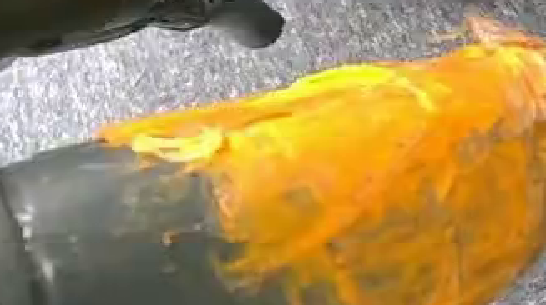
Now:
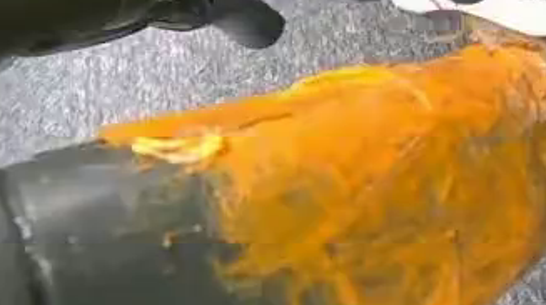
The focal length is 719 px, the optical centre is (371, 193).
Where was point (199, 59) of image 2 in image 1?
[134, 70]
